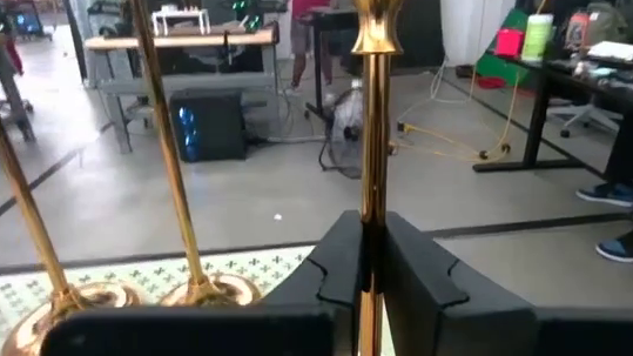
[request] Is the spot at pixel (229,250) less than 5 meters out from the lens? (Y/N)
[reply] Y
[request] Camera-to-spot at pixel (479,128) range?
[reply] 3.29 meters
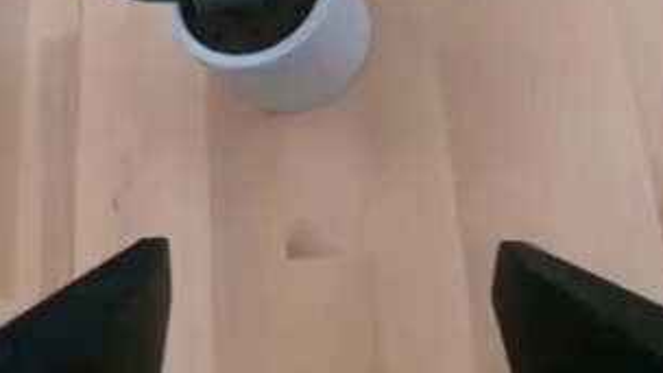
[request] Is the spot at pixel (14,162) less than 0.7 meters out from the lens? (Y/N)
[reply] Y
[request] Camera-to-spot at pixel (657,260) range?
[reply] 0.35 meters
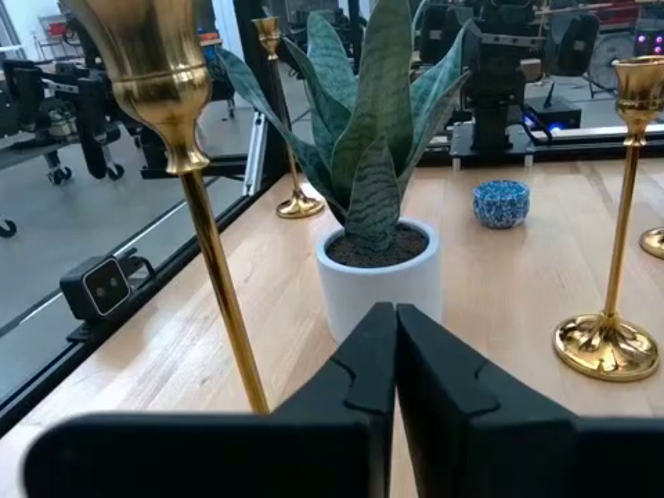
[request] Is the spot at pixel (139,382) less than 0.5 meters out from the lens? (Y/N)
[reply] Y
[request] Camera-to-spot at pixel (202,202) range?
[reply] 0.13 meters
